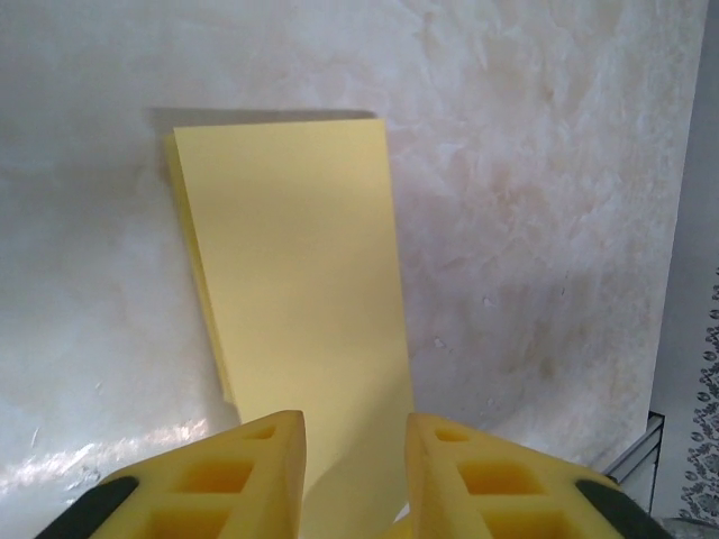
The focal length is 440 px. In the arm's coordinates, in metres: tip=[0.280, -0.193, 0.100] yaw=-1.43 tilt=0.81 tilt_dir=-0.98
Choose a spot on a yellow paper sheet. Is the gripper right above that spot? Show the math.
Yellow paper sheet: at (285, 202)
Where the gripper would land: (185, 345)
Error right in the image ≈ 0.037 m
Error up in the image ≈ 0.050 m
Image right, in the arm's axes = (cos(yaw), sin(yaw)) = (cos(-1.43), sin(-1.43)) = (0.140, -0.990)
Image up, in the arm's axes = (-sin(yaw), cos(yaw)) = (0.990, 0.140)
Move = error right · image right + error up · image up = 0.037 · (0.140, -0.990) + 0.050 · (0.990, 0.140) = (0.055, -0.030) m
Target = tip + move = (0.280, -0.193) + (0.055, -0.030) = (0.335, -0.223) m
Length of the move = √(0.055² + (-0.030)²) = 0.063 m
Lined up (within 0.02 m)? 0.063 ≥ 0.02, so no
